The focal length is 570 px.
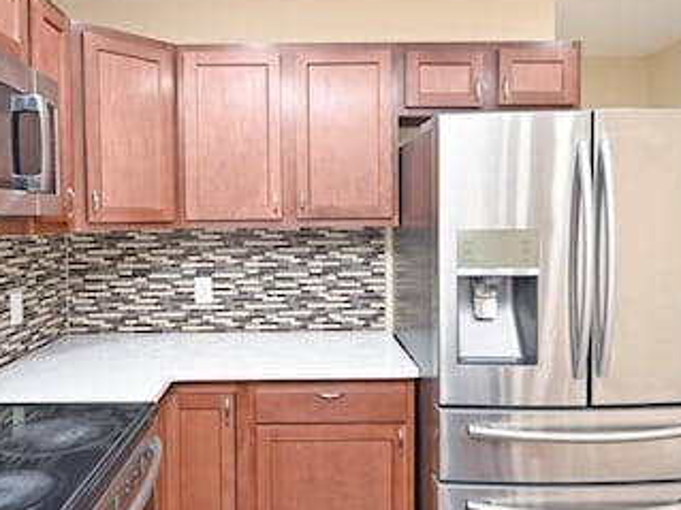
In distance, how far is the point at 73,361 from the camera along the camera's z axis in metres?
2.14

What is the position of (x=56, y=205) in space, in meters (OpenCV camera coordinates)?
(-0.83, -0.14, 1.58)

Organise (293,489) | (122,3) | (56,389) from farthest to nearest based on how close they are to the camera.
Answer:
(122,3) → (293,489) → (56,389)

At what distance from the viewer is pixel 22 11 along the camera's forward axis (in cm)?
148

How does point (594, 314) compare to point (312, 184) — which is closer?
point (594, 314)

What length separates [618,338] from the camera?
1.82 m

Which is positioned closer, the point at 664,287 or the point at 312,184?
the point at 664,287

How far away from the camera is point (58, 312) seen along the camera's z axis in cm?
253

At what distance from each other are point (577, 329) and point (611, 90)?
2.74 metres

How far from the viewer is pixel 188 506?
2.05 meters

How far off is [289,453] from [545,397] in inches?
35.5

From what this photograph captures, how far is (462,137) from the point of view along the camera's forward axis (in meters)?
1.79

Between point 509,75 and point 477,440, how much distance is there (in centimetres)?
151

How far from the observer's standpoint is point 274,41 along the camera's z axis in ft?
8.27

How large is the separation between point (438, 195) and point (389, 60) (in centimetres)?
88

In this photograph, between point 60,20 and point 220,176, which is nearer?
point 60,20

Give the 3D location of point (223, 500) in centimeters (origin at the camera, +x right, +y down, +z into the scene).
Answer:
(-44, 89, 206)

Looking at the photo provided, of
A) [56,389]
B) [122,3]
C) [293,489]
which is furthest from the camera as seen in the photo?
[122,3]

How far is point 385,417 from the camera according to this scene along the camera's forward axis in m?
2.09

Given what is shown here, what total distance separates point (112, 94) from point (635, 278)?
1886 millimetres

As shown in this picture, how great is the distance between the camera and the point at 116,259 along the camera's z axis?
2.63 meters

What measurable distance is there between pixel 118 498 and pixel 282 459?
853mm

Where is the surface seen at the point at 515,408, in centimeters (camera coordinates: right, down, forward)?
(54, 48, 184)
